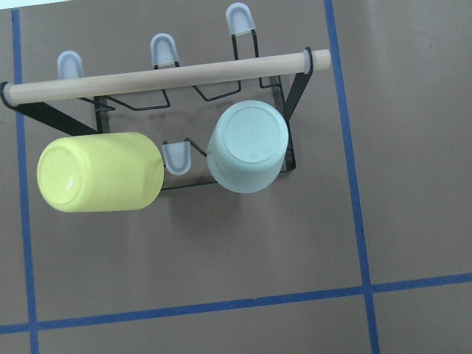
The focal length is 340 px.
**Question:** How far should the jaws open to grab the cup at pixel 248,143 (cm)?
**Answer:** 5.9

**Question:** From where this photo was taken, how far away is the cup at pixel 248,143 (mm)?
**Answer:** 261

